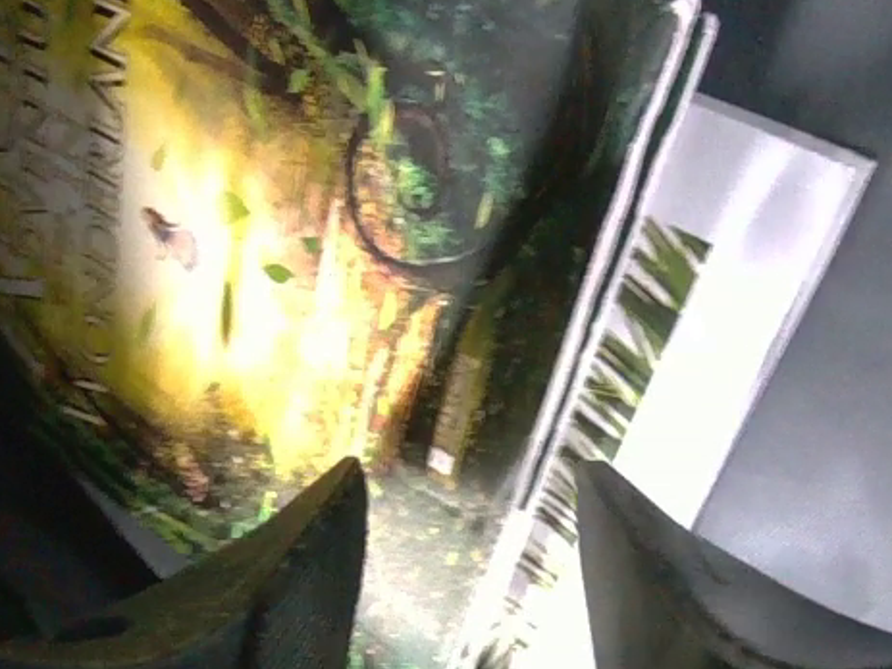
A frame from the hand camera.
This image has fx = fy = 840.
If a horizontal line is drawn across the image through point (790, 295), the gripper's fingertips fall below it.
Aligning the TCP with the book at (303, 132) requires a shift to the left.
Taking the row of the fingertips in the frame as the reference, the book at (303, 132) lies above it.
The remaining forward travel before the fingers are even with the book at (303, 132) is 52 mm.
